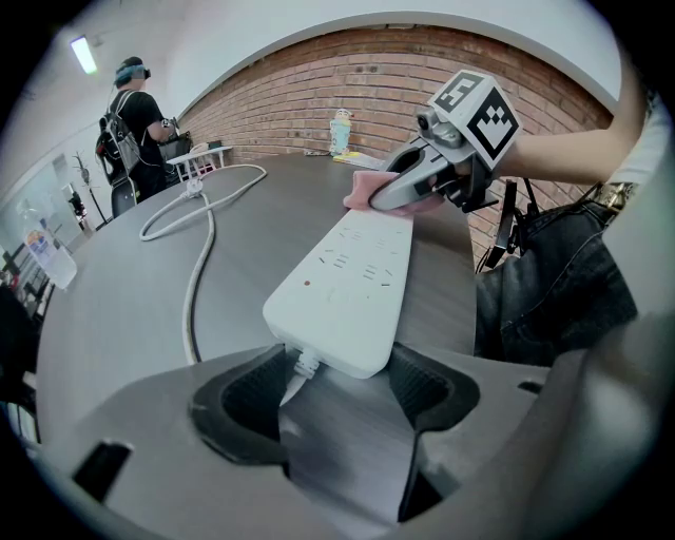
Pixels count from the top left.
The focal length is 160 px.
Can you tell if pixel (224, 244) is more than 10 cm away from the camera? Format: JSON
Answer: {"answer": true}
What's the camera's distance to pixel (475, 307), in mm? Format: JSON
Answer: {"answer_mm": 142}
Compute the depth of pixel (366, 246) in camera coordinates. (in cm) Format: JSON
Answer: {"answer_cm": 14.8}
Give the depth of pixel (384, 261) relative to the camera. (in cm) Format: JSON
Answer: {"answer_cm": 13.6}
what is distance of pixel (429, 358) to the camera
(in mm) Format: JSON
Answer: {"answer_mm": 60}
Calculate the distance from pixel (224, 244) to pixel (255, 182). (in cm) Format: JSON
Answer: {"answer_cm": 25.3}
